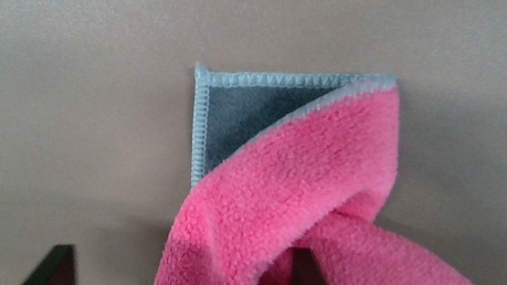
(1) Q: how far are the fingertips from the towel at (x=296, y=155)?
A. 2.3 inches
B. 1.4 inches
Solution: A
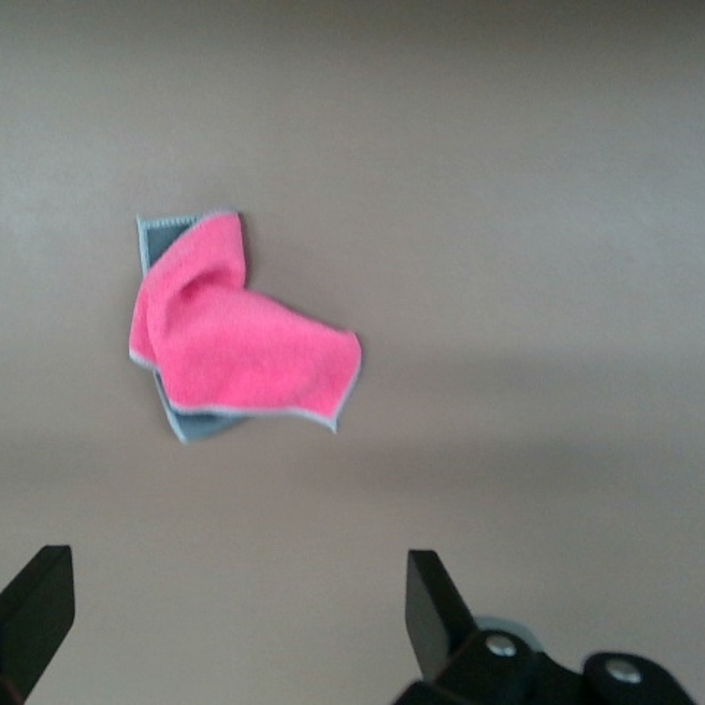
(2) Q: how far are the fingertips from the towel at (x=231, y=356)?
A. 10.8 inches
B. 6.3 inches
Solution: A
